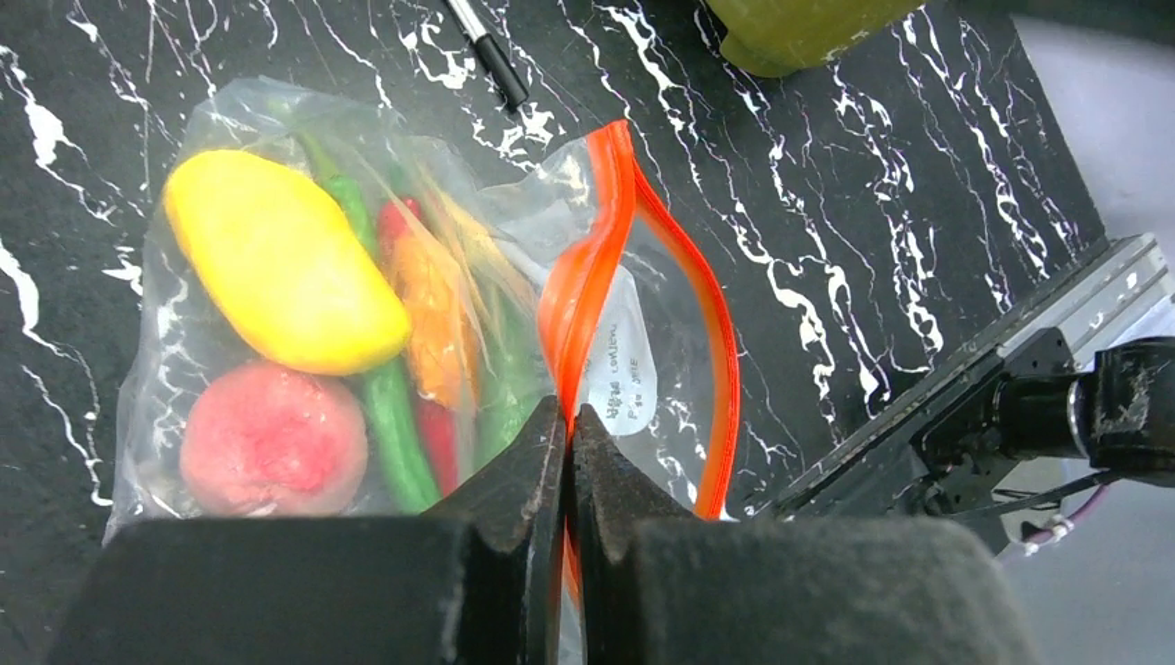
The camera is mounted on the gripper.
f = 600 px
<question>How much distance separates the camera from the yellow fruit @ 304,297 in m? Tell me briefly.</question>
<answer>0.226 meters from the camera.</answer>
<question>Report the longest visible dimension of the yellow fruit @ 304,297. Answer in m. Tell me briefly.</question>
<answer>Estimated 0.106 meters.</answer>
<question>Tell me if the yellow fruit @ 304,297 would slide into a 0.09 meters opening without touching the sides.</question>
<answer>yes</answer>
